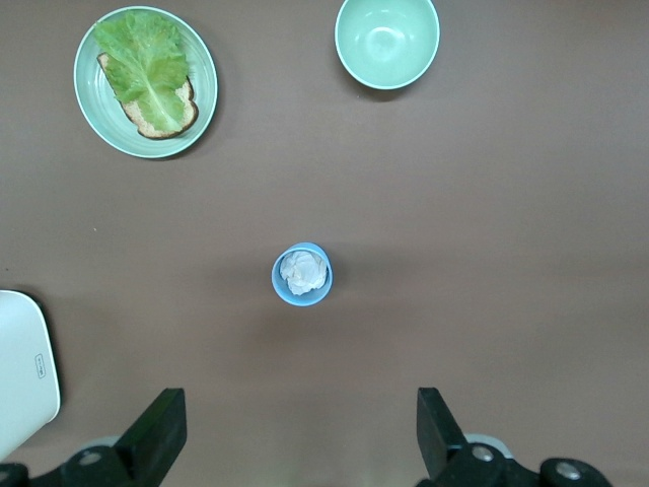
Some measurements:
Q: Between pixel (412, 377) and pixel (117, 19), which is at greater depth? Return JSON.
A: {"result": "pixel (412, 377)"}
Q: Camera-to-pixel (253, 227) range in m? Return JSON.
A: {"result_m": 0.604}
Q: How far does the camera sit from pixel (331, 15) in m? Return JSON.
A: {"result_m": 0.547}
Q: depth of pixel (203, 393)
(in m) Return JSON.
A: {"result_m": 0.657}
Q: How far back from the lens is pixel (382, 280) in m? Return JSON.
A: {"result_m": 0.618}
